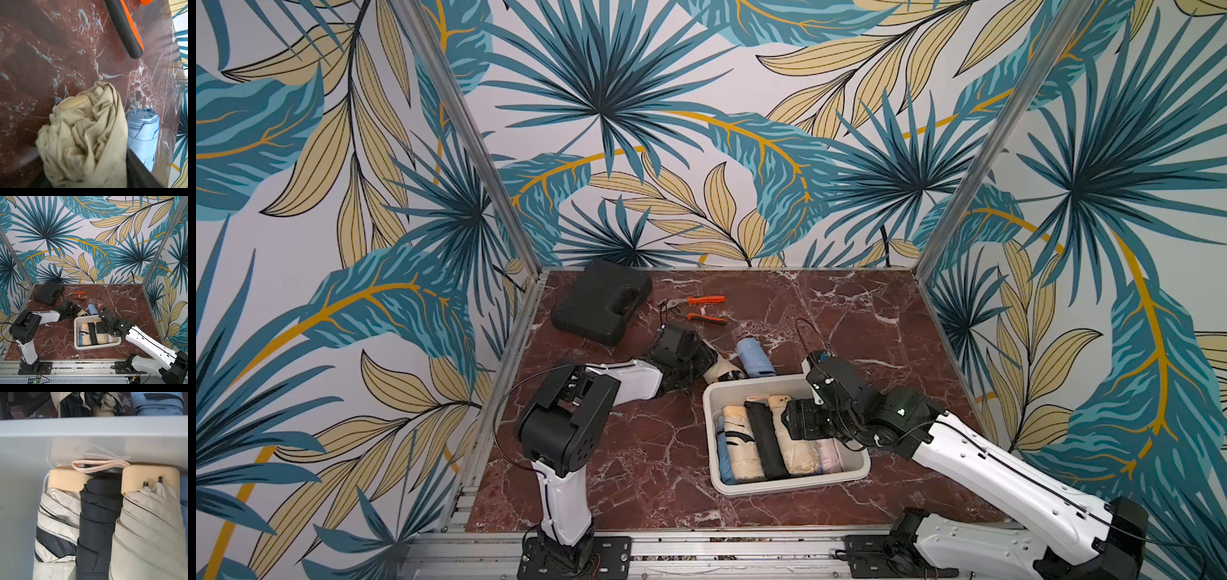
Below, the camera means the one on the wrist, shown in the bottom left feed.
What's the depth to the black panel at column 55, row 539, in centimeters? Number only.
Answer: 20.4
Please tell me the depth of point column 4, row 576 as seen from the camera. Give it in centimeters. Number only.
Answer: 22.8
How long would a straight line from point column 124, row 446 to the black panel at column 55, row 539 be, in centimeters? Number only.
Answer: 12.3
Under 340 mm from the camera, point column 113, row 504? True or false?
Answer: True
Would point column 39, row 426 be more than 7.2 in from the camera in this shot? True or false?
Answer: False
